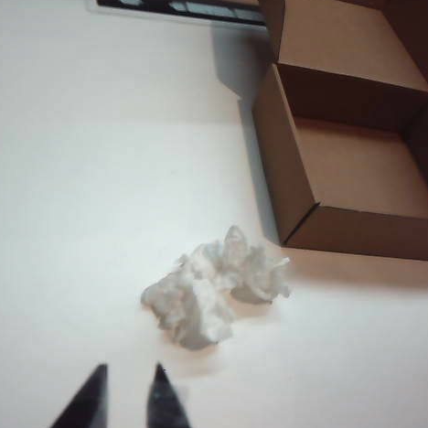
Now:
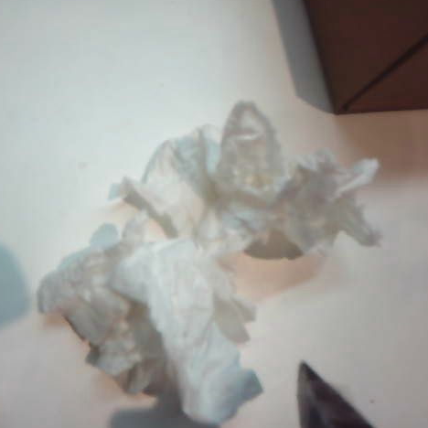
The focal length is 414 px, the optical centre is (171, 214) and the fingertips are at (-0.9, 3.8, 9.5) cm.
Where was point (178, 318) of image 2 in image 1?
[202, 300]
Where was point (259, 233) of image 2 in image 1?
[238, 282]
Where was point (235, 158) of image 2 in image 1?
[229, 247]
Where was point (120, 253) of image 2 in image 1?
[182, 273]
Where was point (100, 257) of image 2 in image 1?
[173, 274]
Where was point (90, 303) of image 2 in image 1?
[165, 294]
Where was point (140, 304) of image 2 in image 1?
[188, 292]
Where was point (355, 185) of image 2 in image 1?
[278, 265]
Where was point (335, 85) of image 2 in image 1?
[281, 232]
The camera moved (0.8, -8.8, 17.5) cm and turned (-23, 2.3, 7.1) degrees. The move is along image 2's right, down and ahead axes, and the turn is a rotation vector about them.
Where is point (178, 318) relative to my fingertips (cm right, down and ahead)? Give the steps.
In image 1: (202, 300)
Lens distortion: small
With the camera's turn undone = (202, 300) rotated by (23, -2.3, -7.1) degrees = (185, 128)
Disparity in y = 128 − 318 = -190 px
Pixels from centre = 128 − 214 = -86 px
Depth = (focal length × move down − pixels from centre × move ahead) ÷ disparity = (414 × (-8.8) − (-86) × 17.5) ÷ (-190) = (-3643.2 − (-1505)) ÷ (-190) = -2138.2 ÷ (-190) = 11.3 cm
Right of the camera = (x − centre x) × depth ÷ focal length = (178 − 171) × 11.3 ÷ 414 = 0.2 cm
Down from the camera = (y − centre y) × depth ÷ focal length = (318 − 214) × 11.3 ÷ 414 = 2.8 cm
From the fingertips = (right, down, depth) − fingertips = (0.2, 2.8, 11.3) − (-0.9, 3.8, 9.5) = (1.1, -1.0, 1.8) cm
Would closing now pinch that exact spot? no
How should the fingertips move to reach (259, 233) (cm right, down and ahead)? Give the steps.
In image 1: (238, 282)
Lens distortion: small
With the camera's turn undone = (238, 282) rotated by (23, -2.3, -7.1) degrees = (219, 106)
Disparity in y = 106 − 233 = -127 px
Pixels from centre = 106 − 214 = -108 px
Depth = (focal length × move down − pixels from centre × move ahead) ÷ disparity = (414 × (-8.8) − (-108) × 17.5) ÷ (-127) = (-3643.2 − (-1890)) ÷ (-127) = -1753.2 ÷ (-127) = 13.8 cm
Right of the camera = (x − centre x) × depth ÷ focal length = (259 − 171) × 13.8 ÷ 414 = 2.9 cm
Down from the camera = (y − centre y) × depth ÷ focal length = (233 − 214) × 13.8 ÷ 414 = 0.6 cm
From the fingertips = (right, down, depth) − fingertips = (2.9, 0.6, 13.8) − (-0.9, 3.8, 9.5) = (3.8, -3.2, 4.3) cm
Would closing now pinch that exact spot? no
